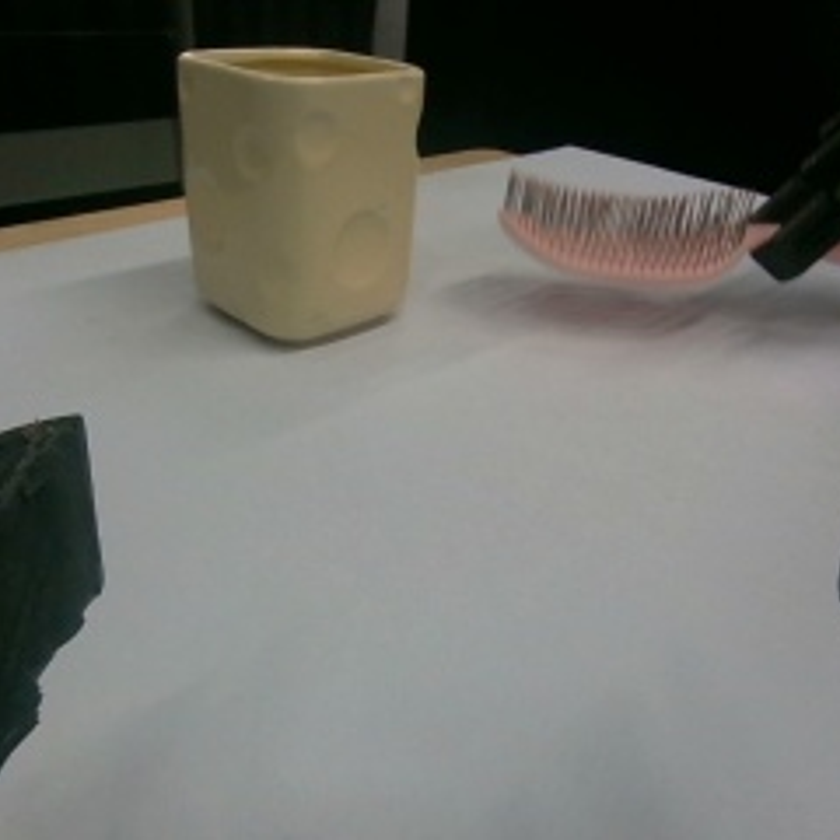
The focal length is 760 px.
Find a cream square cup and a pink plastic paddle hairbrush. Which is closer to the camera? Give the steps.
Cream square cup: at (299, 113), depth: about 27.8 cm
Pink plastic paddle hairbrush: at (617, 236), depth: about 35.6 cm
Compare the depths: 27.8 < 35.6
Closer: cream square cup
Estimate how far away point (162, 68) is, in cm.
183.4
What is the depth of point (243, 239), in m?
0.313
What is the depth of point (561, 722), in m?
0.180
